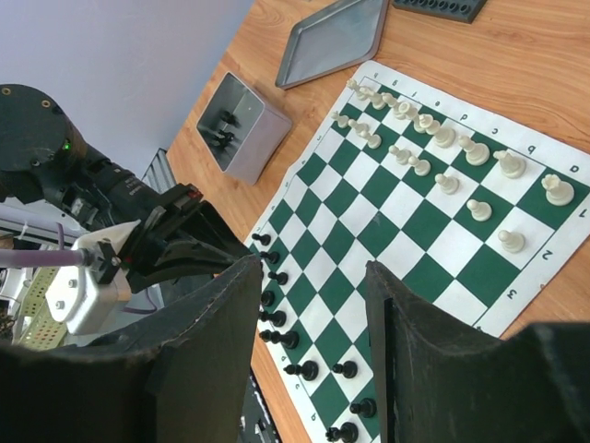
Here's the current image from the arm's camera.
remaining end effector advance to the board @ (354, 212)?
A) 12.1 cm B) 19.5 cm
B) 19.5 cm
How far forward, along the gripper's axis, is the black pawn @ (364, 408) from the tips of the jaws? In cm, please.
1.0 cm
